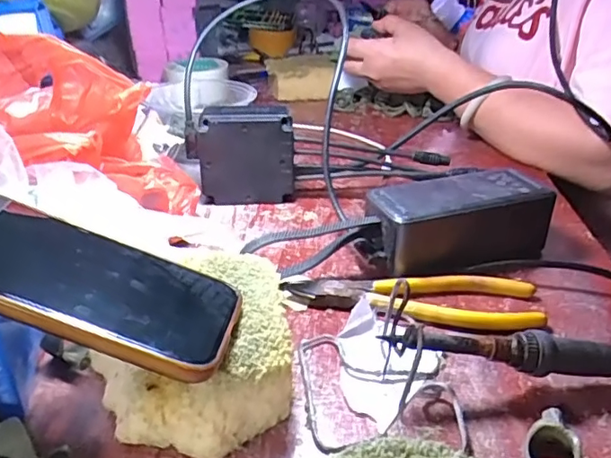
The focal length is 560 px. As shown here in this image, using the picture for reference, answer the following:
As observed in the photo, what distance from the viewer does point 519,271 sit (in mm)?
384

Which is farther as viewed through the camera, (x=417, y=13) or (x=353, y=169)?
(x=417, y=13)

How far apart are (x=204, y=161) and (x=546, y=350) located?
1.002 feet

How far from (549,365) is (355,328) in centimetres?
10.7

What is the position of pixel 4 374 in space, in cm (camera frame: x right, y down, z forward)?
(-13.8, 6.6, 25.7)

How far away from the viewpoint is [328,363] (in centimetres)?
31.3

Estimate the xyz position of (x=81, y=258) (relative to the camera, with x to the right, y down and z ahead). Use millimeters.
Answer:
(-104, 14, 261)

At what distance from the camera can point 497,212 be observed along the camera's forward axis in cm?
37.9

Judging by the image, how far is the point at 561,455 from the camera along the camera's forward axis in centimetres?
25.2

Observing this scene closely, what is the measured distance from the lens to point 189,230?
1.190 feet

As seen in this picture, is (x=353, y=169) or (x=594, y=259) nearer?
(x=594, y=259)

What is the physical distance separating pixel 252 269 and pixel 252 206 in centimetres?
16.6

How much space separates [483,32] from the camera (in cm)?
66.5

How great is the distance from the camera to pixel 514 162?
56.8cm

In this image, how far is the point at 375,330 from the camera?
330mm

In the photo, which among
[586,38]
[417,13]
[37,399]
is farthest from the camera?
[417,13]

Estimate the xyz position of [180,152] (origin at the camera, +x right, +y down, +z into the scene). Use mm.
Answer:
(-113, -69, 504)

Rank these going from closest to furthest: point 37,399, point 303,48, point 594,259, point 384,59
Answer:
1. point 37,399
2. point 594,259
3. point 384,59
4. point 303,48

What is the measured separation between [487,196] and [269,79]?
1.563 ft

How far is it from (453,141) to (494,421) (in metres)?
0.399

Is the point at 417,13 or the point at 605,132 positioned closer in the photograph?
the point at 605,132

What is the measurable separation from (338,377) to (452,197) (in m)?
0.152

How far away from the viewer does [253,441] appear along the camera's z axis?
262 mm
